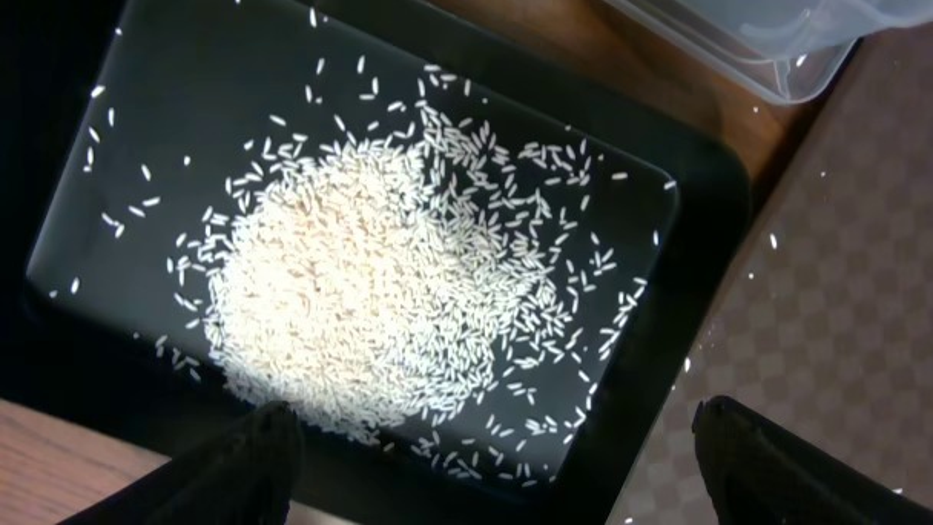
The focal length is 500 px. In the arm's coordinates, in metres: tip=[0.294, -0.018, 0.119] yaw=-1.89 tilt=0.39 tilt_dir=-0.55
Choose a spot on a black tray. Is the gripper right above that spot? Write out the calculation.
Black tray: at (89, 381)
Going straight down, the gripper lands at: (466, 304)
Error right in the picture ≈ -0.152 m
Error up in the picture ≈ -0.027 m
Picture right, in the arm's axes = (cos(yaw), sin(yaw)) = (cos(-1.89), sin(-1.89)) = (-0.314, -0.949)
Picture up, in the arm's axes = (-sin(yaw), cos(yaw)) = (0.949, -0.314)
Move = error right * picture right + error up * picture up = -0.152 * (-0.314, -0.949) + (-0.027) * (0.949, -0.314) = (0.022, 0.153) m
Target = tip + move = (0.294, -0.018) + (0.022, 0.153) = (0.316, 0.135) m
Distance to move = sqrt(0.022^2 + 0.153^2) = 0.155 m
Lined up (within 0.02 m)? 0.155 >= 0.02, so no
